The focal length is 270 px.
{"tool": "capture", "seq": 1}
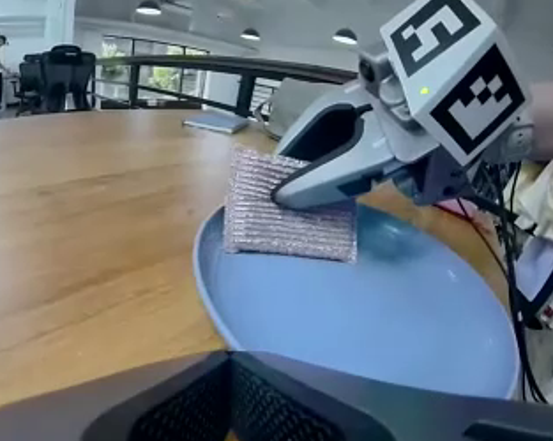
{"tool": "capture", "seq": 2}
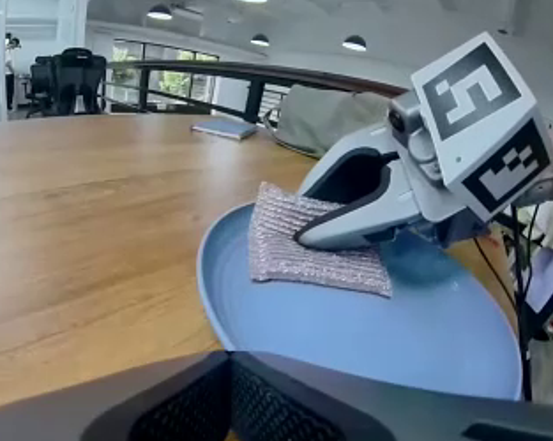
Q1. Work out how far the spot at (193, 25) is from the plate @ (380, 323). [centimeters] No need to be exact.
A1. 701cm

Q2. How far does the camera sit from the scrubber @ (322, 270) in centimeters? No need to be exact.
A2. 21cm

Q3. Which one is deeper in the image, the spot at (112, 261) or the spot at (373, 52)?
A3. the spot at (373, 52)

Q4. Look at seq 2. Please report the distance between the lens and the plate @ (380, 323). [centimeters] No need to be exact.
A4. 18cm

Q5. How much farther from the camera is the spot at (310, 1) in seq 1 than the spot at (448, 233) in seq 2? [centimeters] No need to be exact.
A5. 419cm

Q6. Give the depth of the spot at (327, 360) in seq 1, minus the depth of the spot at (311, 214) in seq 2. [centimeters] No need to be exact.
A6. -8cm

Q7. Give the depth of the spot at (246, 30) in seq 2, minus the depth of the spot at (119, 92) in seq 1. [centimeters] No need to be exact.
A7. 162cm

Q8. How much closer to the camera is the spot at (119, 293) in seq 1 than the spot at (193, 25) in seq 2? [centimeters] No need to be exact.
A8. 497cm

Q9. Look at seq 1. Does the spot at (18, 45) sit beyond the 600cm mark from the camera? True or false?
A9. false

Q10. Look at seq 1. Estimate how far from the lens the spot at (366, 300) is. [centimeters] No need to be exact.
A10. 20cm

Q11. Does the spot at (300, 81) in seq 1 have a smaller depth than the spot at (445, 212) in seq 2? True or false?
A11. false

